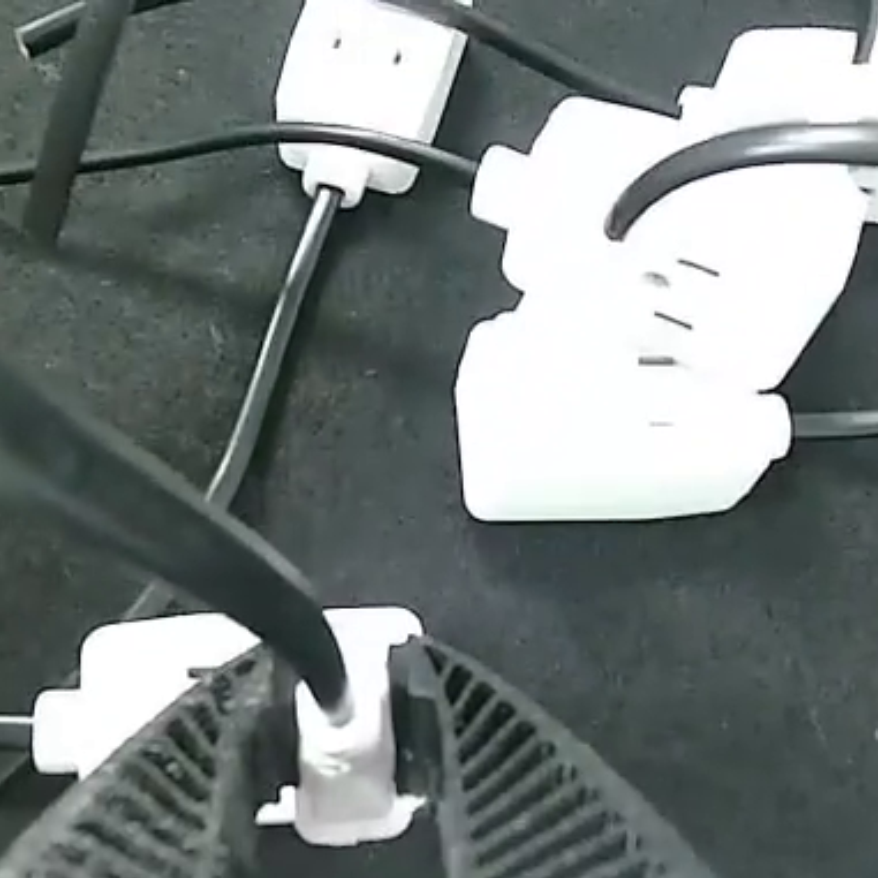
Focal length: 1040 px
(1) The plug at (584, 427), length end to end?
A) 1 inch
B) 2 inches
Solution: B)
(2) Would the plug at (584, 427) make it through a 0.59 inches-wide passage?
A) No
B) Yes
Solution: A)
(3) Quick one: depth of the plug at (584, 427)?
A) 7 inches
B) 11 inches
C) 4 inches
Solution: A)
